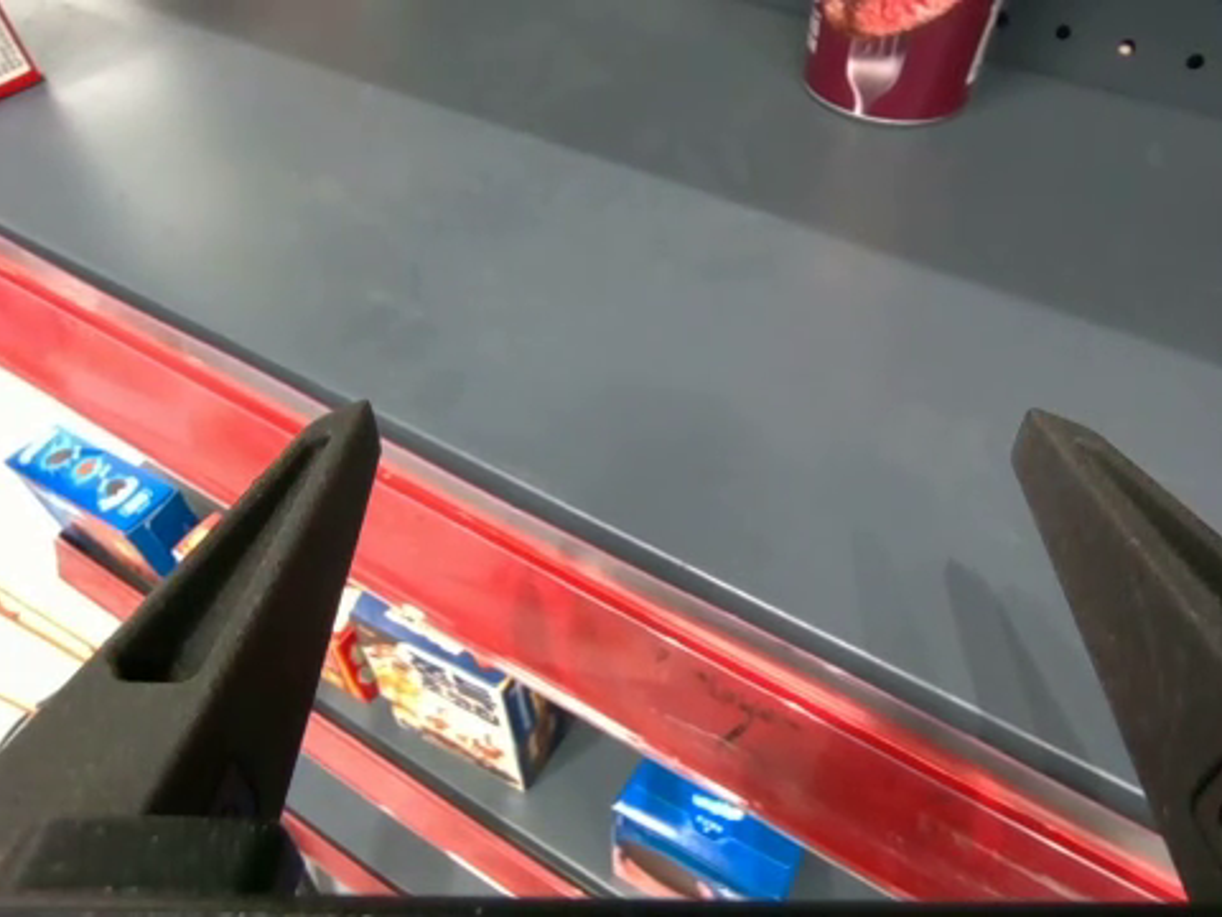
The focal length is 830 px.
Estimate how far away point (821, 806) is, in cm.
16.8
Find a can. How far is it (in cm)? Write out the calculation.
Location: (892, 49)
Edges: (808, 62), (978, 62)
Size in pixels = 978 - 808 = 170 px
Physical size ~ 6.3 cm
Distance from the camera = focal length * physical size / size in pixels = 830 * 6.3 / 170 = 30.8 cm
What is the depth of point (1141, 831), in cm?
14.0
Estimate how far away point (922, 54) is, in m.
0.30
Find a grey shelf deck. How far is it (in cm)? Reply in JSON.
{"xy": [706, 306], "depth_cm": 23.8}
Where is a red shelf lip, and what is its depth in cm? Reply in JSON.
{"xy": [897, 798], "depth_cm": 15.8}
